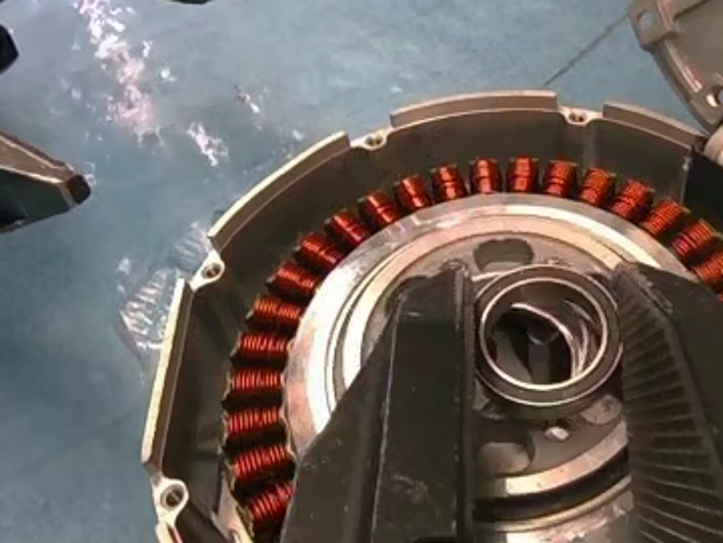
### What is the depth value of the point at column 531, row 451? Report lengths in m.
0.096 metres

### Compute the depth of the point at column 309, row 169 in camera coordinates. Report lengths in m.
0.126 metres

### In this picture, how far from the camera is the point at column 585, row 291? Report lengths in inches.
3.9 inches

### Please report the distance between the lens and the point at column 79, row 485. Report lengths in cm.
14.5 centimetres

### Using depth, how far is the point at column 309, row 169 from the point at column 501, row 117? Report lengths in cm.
3.3 centimetres

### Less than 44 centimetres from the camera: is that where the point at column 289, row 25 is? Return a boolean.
True

